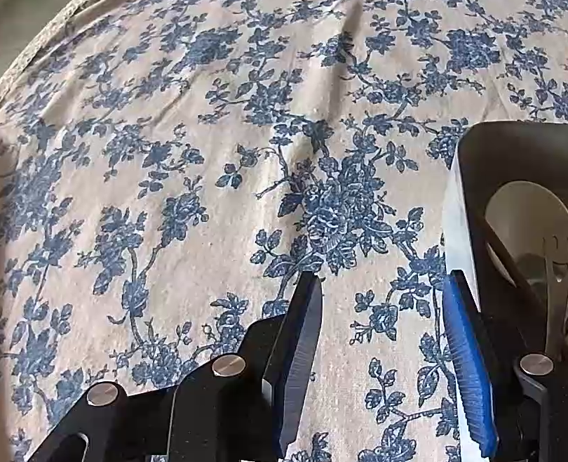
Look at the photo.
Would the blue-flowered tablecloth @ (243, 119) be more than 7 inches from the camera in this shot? Yes.
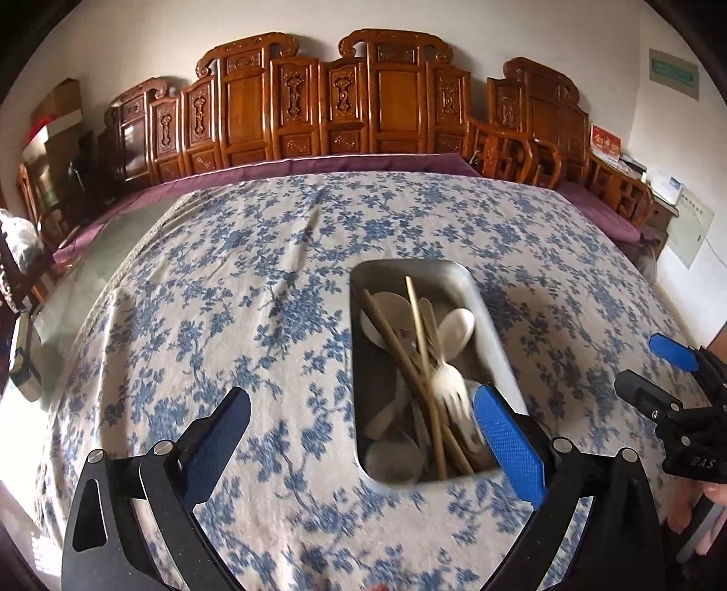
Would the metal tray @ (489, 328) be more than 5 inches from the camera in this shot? Yes.
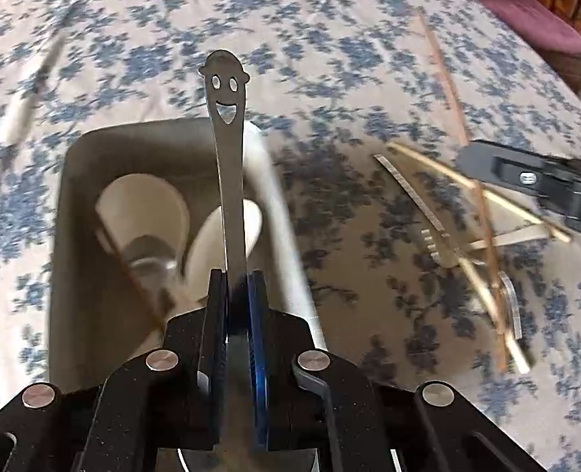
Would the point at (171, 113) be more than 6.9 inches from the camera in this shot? Yes.
